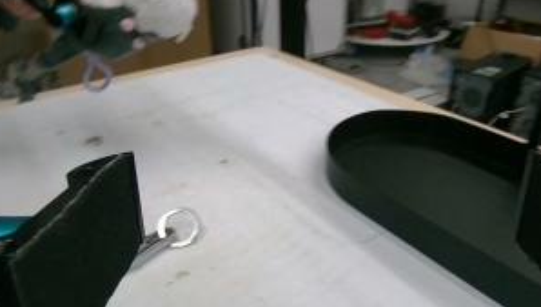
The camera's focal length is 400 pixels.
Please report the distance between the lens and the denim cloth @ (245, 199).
I can't find the denim cloth in this picture.
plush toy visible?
yes
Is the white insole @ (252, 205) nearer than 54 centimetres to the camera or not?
I can't see the white insole here.
